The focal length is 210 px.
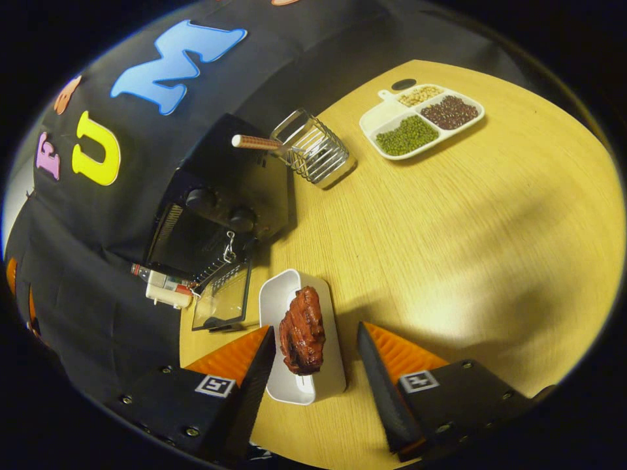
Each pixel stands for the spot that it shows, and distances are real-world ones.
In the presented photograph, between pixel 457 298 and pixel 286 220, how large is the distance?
25.0cm

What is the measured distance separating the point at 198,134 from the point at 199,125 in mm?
28

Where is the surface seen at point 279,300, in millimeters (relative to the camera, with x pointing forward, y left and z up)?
(226, 38, -85)

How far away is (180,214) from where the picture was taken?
26.1cm

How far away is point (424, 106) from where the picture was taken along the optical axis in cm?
19.6

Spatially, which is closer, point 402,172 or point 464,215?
point 464,215

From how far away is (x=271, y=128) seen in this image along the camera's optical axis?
1.479ft

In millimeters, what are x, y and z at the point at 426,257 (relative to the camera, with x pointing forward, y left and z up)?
(155, -94, -21)

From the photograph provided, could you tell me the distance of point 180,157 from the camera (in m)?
0.472

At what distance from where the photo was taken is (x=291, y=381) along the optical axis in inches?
6.62

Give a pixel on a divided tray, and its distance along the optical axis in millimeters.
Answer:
[383,116], 243 millimeters

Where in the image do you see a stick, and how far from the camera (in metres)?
(256,141), 0.189 metres

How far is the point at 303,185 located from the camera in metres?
0.342

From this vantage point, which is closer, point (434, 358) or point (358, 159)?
point (434, 358)

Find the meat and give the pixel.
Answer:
[302,329]

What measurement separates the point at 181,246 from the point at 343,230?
11.87 inches

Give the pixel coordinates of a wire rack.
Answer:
[315, 151]

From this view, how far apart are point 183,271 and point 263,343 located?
1.294 feet

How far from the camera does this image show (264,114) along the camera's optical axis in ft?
1.366

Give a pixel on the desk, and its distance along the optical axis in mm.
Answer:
(479,248), 123 mm

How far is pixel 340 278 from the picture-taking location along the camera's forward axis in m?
0.212

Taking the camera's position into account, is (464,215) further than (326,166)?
No
